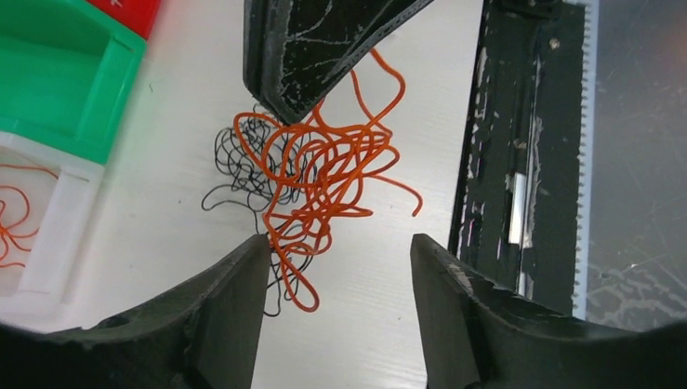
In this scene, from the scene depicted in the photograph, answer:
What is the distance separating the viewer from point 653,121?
42.3 centimetres

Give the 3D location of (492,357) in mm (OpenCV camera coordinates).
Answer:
(25, 28, 68)

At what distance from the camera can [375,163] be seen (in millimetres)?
384

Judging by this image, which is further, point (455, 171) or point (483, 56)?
point (483, 56)

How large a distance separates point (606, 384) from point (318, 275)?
31.9cm

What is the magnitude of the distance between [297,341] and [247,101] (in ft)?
0.74

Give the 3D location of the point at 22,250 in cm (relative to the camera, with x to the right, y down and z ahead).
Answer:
(-26.6, 4.7, 33.1)

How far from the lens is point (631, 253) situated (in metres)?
0.39

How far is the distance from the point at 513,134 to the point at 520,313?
36.6cm

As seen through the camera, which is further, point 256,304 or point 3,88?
point 3,88

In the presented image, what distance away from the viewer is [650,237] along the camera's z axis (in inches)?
15.38

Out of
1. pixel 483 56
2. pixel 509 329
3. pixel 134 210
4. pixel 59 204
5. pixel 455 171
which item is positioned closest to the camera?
pixel 509 329

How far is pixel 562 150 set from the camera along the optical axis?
40.4cm

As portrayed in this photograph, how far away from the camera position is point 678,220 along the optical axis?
398 mm

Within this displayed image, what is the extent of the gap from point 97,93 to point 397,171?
0.27m

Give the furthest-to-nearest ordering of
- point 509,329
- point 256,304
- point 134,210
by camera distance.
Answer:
1. point 134,210
2. point 256,304
3. point 509,329

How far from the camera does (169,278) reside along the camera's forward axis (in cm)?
34.2

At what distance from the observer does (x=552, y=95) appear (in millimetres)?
419

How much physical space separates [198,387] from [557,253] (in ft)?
1.25

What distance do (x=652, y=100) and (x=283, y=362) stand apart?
1.524 ft

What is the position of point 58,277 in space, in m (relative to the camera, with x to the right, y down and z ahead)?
(-0.220, 0.064, 0.308)

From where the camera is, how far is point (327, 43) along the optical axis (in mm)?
89

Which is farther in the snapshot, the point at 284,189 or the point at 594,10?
the point at 594,10
